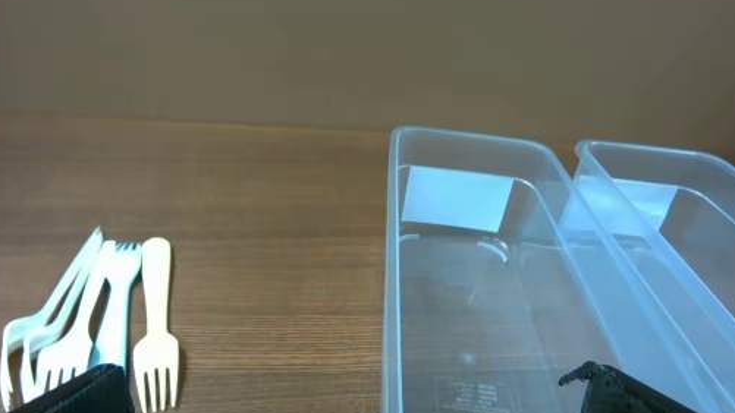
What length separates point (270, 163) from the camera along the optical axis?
52.3 centimetres

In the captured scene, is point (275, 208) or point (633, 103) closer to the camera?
point (275, 208)

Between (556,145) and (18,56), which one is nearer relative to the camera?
(18,56)

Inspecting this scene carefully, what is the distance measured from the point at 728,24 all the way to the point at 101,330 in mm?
745

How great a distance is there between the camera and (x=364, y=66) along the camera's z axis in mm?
580

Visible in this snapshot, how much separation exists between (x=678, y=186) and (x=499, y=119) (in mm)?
250

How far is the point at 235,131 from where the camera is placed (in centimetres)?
58.4

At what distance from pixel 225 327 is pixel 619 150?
0.351 meters

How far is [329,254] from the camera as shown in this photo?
1.305 feet

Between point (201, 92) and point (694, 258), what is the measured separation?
1.810ft

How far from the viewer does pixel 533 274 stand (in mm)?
400

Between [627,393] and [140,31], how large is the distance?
0.588 m

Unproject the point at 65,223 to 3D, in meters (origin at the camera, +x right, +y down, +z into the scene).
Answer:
(-0.254, 0.014, 0.393)

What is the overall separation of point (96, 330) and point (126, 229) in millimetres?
118

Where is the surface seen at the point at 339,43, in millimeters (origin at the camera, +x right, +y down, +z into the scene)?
(-33, -191, 562)

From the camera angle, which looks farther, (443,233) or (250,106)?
(250,106)

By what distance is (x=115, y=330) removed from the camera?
29.6cm

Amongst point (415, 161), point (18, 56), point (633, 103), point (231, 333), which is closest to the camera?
point (231, 333)

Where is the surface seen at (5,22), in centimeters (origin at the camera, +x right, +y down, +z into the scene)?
(-39.5, -20.1, 51.2)

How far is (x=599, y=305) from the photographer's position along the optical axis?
0.322 m

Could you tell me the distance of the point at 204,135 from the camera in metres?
0.563

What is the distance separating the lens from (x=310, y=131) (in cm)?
60.8

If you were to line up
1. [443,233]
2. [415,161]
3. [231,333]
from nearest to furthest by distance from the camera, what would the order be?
[231,333] < [415,161] < [443,233]
